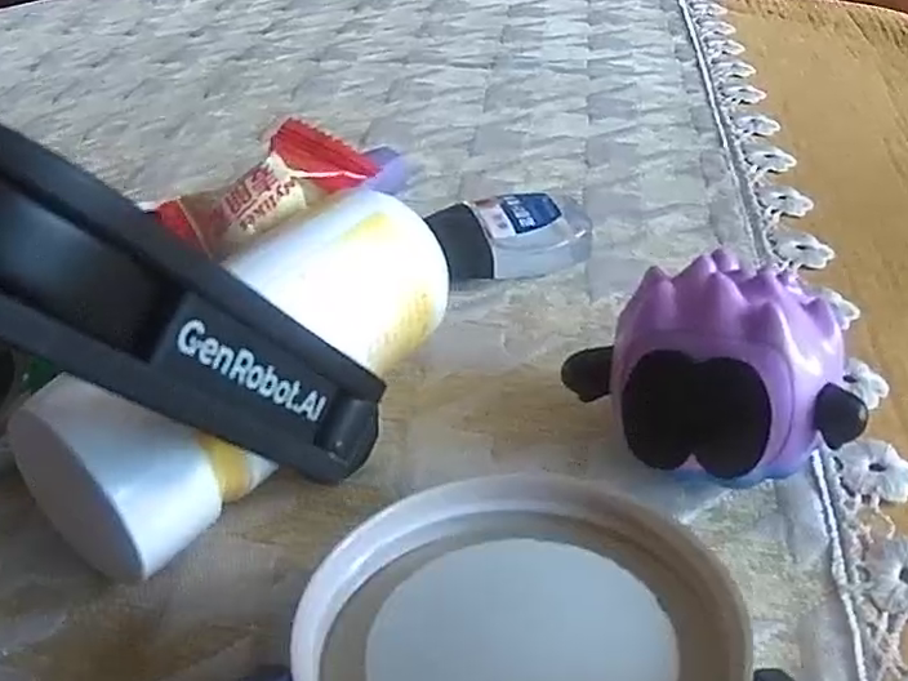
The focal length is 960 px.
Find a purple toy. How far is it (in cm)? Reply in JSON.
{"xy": [722, 368], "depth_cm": 19.1}
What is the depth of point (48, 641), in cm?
18.0
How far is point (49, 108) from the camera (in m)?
0.40
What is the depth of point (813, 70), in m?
0.44
